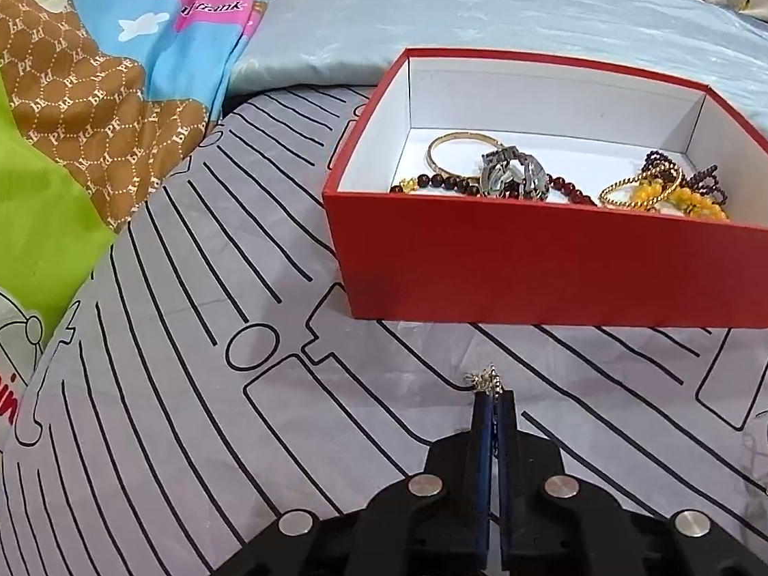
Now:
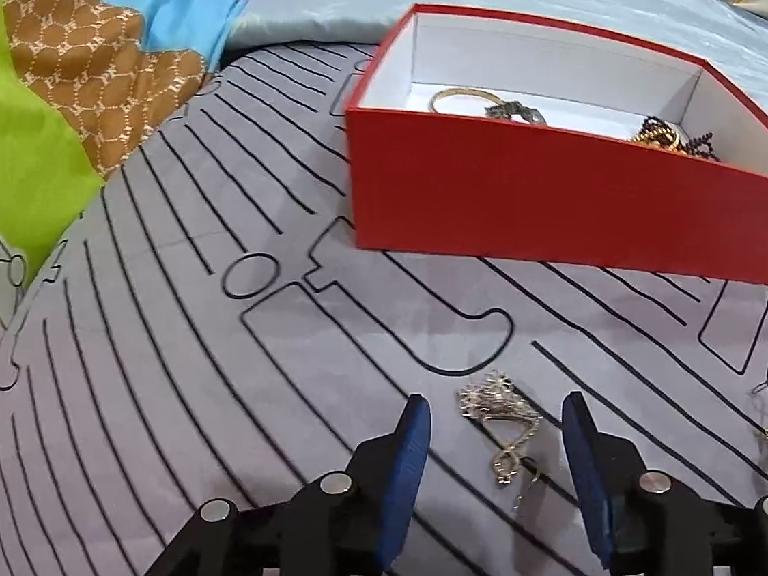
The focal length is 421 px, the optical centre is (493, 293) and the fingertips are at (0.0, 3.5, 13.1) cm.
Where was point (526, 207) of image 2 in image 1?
[515, 277]
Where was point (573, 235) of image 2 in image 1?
[568, 297]
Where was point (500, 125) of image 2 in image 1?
[478, 204]
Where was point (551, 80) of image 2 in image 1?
[551, 117]
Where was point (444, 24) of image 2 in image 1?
[437, 68]
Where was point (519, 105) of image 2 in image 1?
[516, 151]
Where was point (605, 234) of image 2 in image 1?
[602, 294]
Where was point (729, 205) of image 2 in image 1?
[731, 257]
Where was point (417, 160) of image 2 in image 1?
[400, 239]
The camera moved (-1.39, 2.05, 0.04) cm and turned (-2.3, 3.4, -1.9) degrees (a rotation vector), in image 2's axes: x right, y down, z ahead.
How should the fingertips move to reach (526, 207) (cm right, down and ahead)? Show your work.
Same point in image 1: (515, 277)
Lens distortion: small
With the camera's turn undone = (515, 277) rotated by (2.3, -3.4, 1.9) degrees = (491, 260)
Parallax in y = 260 - 207 = 53 px
Pixels from centre = 260 - 293 = -33 px
Depth = (focal length * move down - pixels from centre * move ahead) / parallax = (421 * 2.05 - (-33) * 0.04) / 53 = (863.05 - (-1.32)) / 53 = 864.37 / 53 = 16.3 cm
Right of the camera = (x - centre x) * depth / focal length = (526 - 493) * 16.3 / 421 = 1.3 cm
Down from the camera = (y - centre y) * depth / focal length = (207 - 293) * 16.3 / 421 = -3.3 cm
Offset = (right, down, depth) - fingertips = (1.3, -3.3, 16.3) - (0.0, 3.5, 13.1) = (1.3, -6.8, 3.2) cm
Would closing now pinch that exact spot? no
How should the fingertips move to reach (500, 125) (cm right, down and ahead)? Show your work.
Same point in image 1: (478, 204)
Lens distortion: too large to triangulate
Estimated depth: about 12.8 cm
Right of the camera: about 0.2 cm
Down from the camera: about -5.4 cm
Offset = (right, down, depth) - fingertips = (0.2, -5.4, 12.8) - (0.0, 3.5, 13.1) = (0.2, -8.9, -0.3) cm
Would closing now pinch that exact spot? no
